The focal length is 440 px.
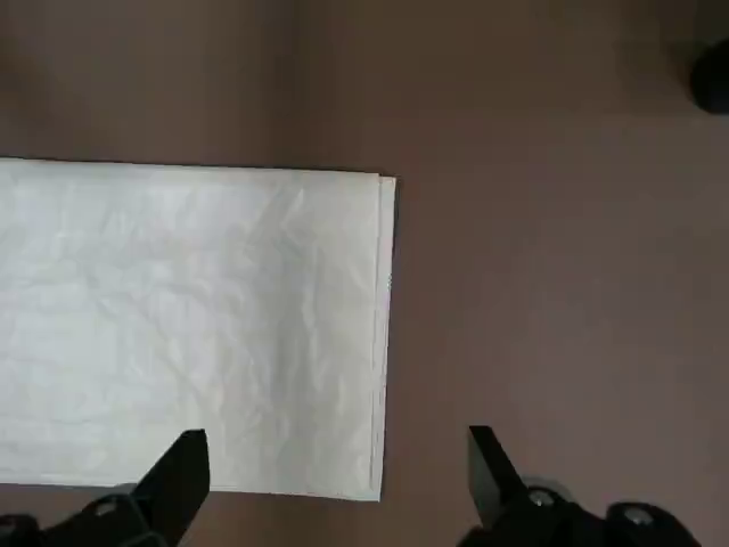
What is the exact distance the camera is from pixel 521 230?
607 mm

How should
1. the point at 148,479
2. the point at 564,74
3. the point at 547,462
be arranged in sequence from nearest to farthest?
the point at 148,479 < the point at 564,74 < the point at 547,462

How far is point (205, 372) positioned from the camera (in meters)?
0.626

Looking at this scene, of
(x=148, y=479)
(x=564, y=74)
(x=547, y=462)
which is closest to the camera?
(x=148, y=479)

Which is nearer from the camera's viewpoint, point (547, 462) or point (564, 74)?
point (564, 74)

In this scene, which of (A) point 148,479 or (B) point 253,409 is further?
(B) point 253,409

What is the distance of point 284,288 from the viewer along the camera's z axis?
2.010 feet

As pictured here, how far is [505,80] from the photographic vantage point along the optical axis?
0.589 metres

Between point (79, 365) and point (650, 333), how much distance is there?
814 millimetres

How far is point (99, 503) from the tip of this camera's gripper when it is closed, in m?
0.078

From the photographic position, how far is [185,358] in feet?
2.048

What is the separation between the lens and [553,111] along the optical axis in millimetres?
592

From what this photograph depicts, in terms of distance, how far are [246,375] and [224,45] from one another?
453 mm

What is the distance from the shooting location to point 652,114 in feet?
1.943

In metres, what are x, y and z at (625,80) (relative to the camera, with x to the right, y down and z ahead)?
(0.350, -0.263, 0.589)

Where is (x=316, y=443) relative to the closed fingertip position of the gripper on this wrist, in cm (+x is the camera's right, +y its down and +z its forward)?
(-6.3, 18.8, 47.8)

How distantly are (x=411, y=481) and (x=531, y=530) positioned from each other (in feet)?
1.996

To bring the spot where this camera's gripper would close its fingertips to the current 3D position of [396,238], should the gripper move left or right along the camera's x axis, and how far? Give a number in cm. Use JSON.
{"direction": "right", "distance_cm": 5.1}

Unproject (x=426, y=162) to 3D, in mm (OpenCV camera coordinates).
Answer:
(82, -154, 599)

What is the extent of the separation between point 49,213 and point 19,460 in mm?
363

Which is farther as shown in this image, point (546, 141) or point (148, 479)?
point (546, 141)

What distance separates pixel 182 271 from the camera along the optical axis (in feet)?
2.009

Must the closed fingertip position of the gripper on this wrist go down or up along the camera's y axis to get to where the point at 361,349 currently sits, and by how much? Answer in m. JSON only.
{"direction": "down", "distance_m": 0.049}

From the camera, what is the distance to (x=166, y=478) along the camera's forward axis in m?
0.111

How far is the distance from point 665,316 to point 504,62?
41.9cm

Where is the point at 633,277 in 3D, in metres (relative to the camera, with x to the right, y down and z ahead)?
(0.374, 0.003, 0.612)

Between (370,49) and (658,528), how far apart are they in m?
0.614
